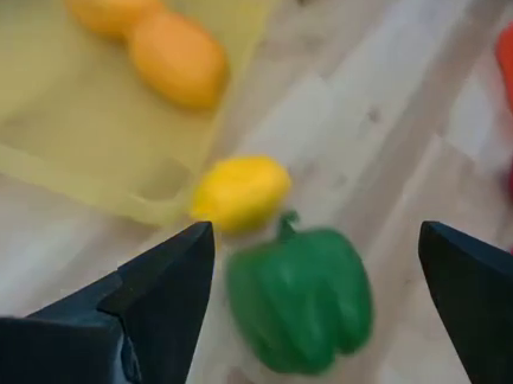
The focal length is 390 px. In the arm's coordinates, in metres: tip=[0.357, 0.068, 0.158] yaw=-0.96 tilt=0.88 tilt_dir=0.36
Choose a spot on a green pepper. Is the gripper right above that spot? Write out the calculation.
Green pepper: pixel (297, 285)
Where the gripper would land: (240, 308)
Error right in the image ≈ 0.024 m
Error up in the image ≈ 0.008 m
Image right, in the arm's axes = (cos(yaw), sin(yaw)) = (cos(-0.96), sin(-0.96)) = (0.574, -0.819)
Image up, in the arm's axes = (-sin(yaw), cos(yaw)) = (0.819, 0.574)
Move = error right × image right + error up × image up = 0.024 × (0.574, -0.819) + 0.008 × (0.819, 0.574) = (0.020, -0.015) m
New position = tip + move = (0.357, 0.068) + (0.020, -0.015) = (0.377, 0.053) m
Distance to move = √(0.020² + (-0.015)²) = 0.025 m
Lined up (within 0.02 m)? 0.025 ≥ 0.02, so no
